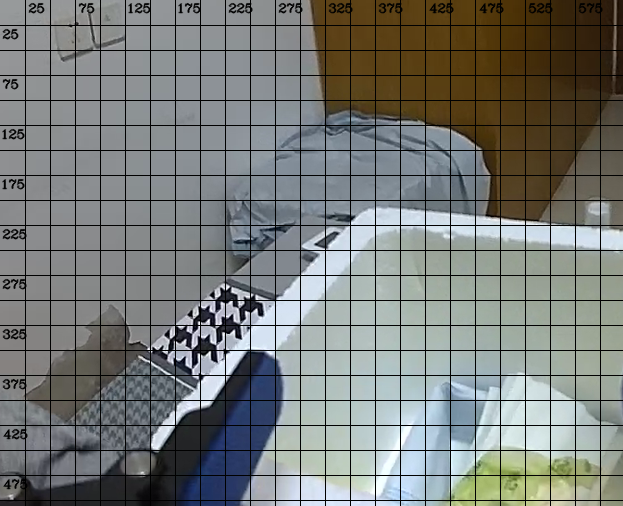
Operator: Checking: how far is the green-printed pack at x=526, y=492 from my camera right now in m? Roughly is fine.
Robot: Depth: 0.2 meters.
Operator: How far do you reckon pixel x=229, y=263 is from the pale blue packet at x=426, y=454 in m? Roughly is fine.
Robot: Somewhere around 1.3 meters.
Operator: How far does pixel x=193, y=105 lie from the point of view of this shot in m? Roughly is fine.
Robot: 1.3 meters from the camera.
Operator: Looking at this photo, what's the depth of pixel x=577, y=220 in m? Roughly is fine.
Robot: Looks like 1.9 meters.
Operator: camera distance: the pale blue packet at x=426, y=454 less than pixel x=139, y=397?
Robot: Yes.
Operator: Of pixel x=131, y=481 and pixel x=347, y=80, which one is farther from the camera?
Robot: It would be pixel x=347, y=80.
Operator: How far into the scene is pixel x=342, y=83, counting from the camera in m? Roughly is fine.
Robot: 1.6 meters.
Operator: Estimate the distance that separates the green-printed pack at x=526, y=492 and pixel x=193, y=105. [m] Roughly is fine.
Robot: Just about 1.2 meters.
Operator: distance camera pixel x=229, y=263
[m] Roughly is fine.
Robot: It's about 1.5 meters away.
